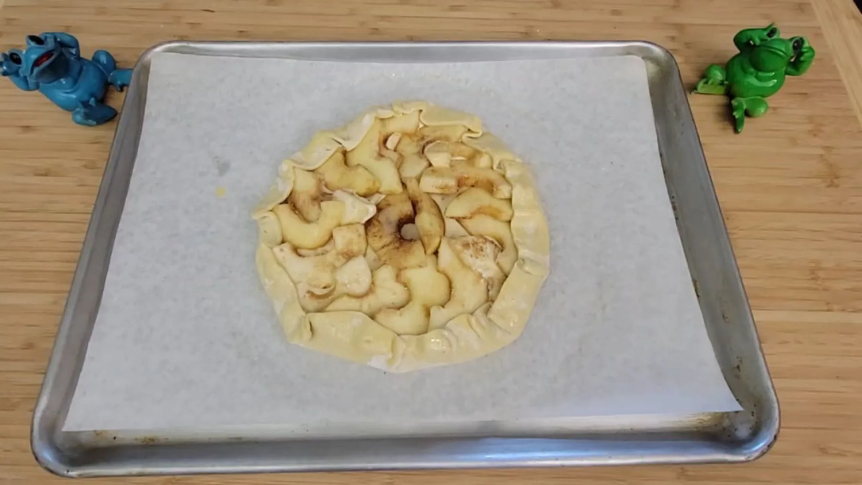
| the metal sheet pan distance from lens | 578 millimeters. |
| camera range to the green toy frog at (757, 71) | 698 millimeters. |
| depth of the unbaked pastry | 629 millimeters. |
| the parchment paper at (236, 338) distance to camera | 608 millimeters. |
